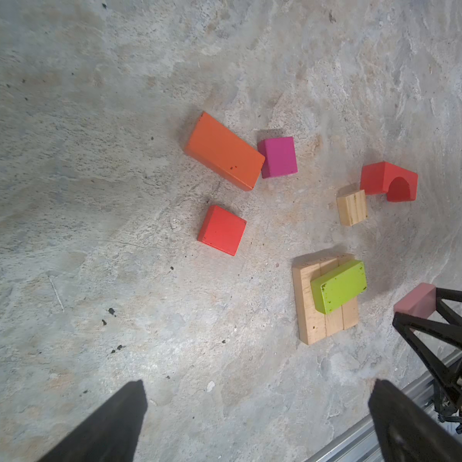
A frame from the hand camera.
**Question:** In which direction, right or left, would the pink brick @ (416, 303) travel across the frame if it were taken away from the middle?
**Answer:** right

**Question:** Seen from the camera, is the motion right or left when the hand shifts sideways from where the magenta cube @ (277, 148) is to where the pink brick @ (416, 303) is?
**Answer:** right

**Question:** If the orange brick @ (223, 153) were moved to the other side of the small tan block @ (352, 203), which way would it travel in the picture, left or right?
**Answer:** right

**Question:** If this shot were displayed mirrored, like a selfie preview, is the small tan block @ (352, 203) on the right or left of the red cube @ (223, 226)?
**Answer:** left

